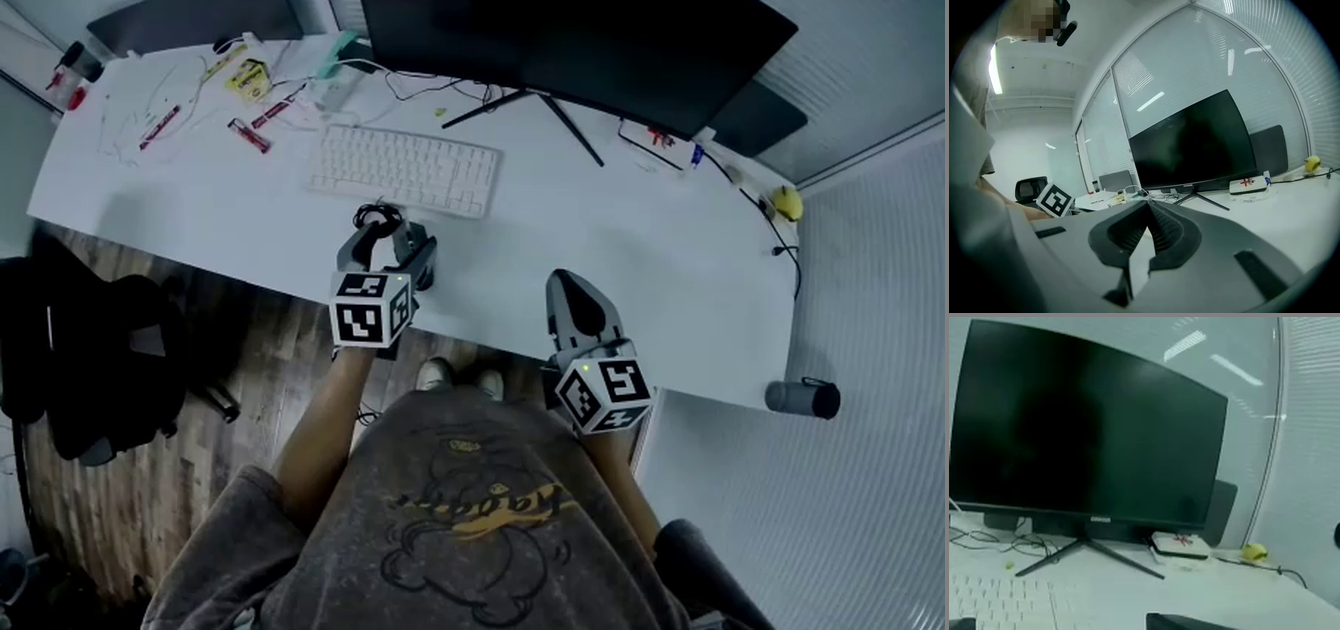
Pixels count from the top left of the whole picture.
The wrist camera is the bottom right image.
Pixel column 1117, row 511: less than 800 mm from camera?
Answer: Yes
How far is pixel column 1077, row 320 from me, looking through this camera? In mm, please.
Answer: ~522 mm
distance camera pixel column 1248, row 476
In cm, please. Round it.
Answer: ~91 cm
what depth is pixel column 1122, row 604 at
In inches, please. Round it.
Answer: ~13 in
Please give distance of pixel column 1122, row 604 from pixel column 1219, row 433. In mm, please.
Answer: ~479 mm
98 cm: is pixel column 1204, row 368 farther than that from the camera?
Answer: No
